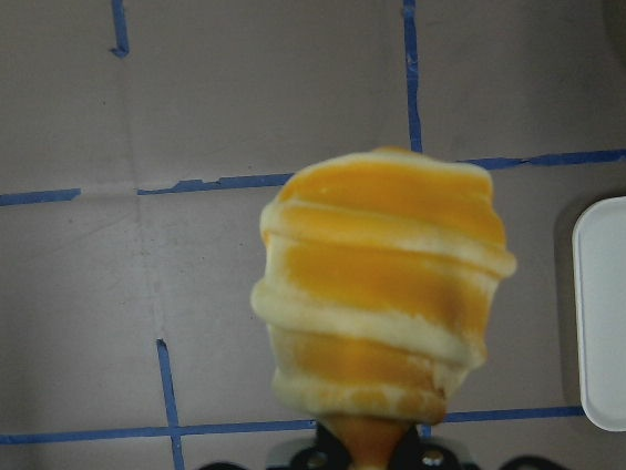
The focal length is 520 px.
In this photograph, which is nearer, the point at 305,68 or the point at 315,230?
the point at 315,230

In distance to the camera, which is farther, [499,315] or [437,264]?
[499,315]

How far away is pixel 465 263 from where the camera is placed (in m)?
0.13

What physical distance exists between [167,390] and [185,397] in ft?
0.06

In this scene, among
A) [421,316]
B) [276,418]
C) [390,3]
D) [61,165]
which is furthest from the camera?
[276,418]

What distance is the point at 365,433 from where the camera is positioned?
4.68 inches

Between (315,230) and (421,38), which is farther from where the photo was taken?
(421,38)

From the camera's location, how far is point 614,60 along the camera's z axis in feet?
1.39

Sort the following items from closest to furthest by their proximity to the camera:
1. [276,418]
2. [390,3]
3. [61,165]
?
[390,3] < [61,165] < [276,418]

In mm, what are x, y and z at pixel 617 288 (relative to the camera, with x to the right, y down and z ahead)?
(273, 48, 456)

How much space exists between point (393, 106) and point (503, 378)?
0.889 ft

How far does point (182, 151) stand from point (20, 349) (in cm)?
25.3

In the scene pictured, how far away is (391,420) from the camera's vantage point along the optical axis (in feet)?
0.42

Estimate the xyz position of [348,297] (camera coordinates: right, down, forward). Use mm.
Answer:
(8, 15, 121)

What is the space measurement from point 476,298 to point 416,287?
18 millimetres

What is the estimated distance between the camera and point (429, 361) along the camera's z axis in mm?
123

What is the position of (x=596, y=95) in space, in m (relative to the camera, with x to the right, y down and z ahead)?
(0.239, -0.117, 0.429)

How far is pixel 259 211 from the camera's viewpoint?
46.1 centimetres

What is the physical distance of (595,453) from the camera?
49.2 cm

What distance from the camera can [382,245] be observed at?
0.403 ft

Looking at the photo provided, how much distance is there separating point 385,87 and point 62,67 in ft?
0.91

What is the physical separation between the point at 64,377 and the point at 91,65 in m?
0.29

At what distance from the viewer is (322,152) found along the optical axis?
0.45 meters
